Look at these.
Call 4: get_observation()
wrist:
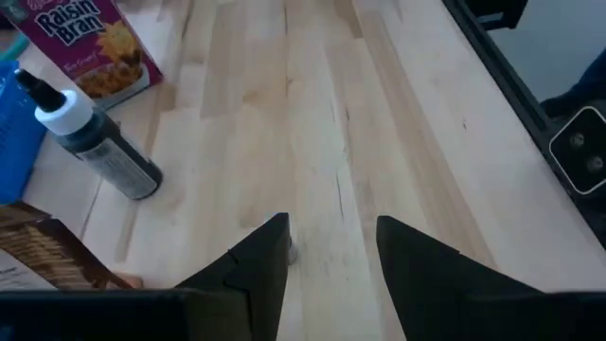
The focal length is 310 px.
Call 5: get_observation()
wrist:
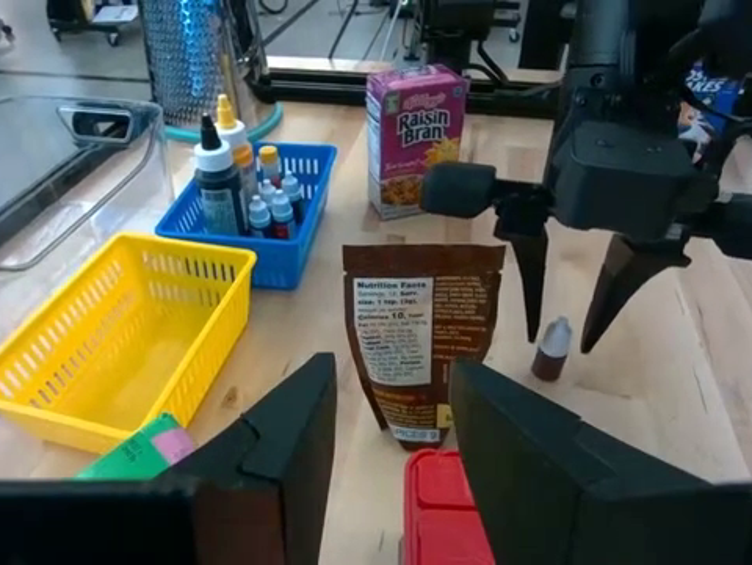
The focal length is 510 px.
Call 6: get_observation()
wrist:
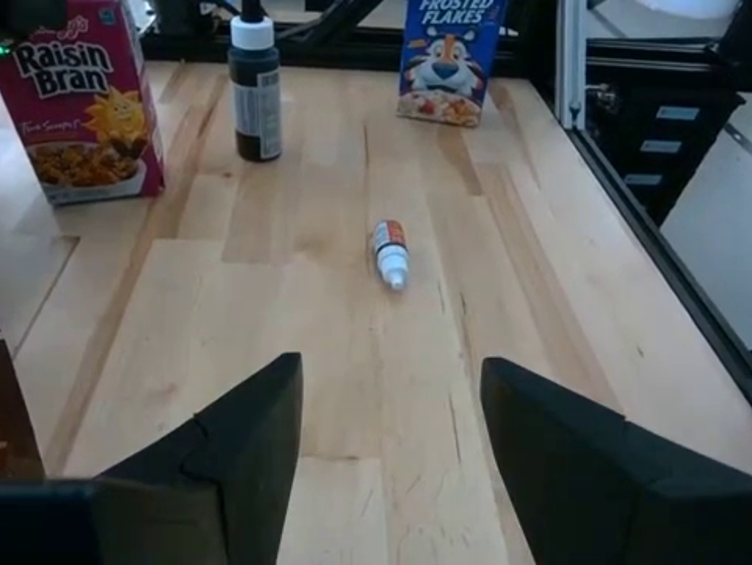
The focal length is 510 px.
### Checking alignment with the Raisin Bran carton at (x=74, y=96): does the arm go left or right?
left

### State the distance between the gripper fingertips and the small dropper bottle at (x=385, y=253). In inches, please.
7.4

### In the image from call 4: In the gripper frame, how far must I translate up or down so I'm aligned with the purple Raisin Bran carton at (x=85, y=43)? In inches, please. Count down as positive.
-2.9

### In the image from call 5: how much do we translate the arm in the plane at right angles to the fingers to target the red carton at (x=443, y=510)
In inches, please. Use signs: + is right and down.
[1.0, 3.4]

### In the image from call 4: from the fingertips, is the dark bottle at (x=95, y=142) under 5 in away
no

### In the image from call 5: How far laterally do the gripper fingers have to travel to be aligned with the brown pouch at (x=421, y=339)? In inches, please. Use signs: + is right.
1.1

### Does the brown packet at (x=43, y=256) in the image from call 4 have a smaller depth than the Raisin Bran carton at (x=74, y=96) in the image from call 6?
yes

